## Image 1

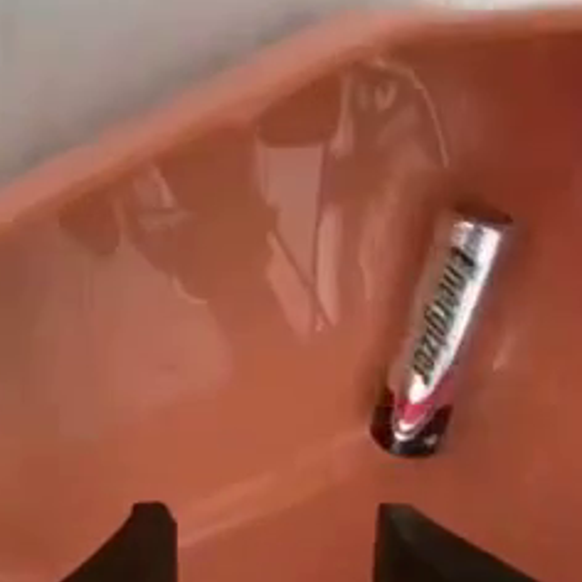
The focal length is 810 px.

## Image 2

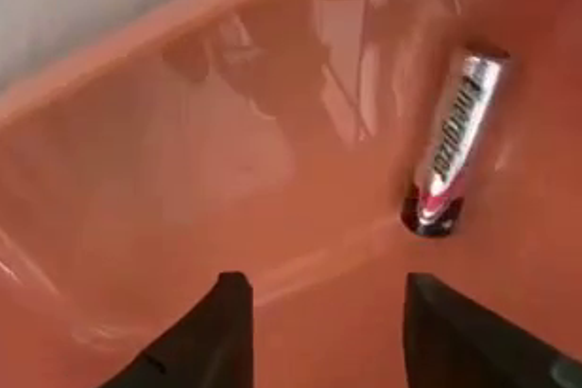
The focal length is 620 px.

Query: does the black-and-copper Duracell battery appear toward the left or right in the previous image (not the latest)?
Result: right
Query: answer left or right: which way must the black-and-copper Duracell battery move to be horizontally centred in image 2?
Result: left
